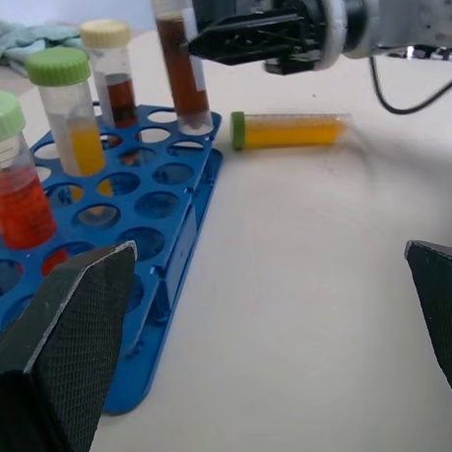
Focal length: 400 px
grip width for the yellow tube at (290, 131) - 3 cm.
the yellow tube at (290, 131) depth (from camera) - 37 cm.
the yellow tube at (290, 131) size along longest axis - 11 cm.
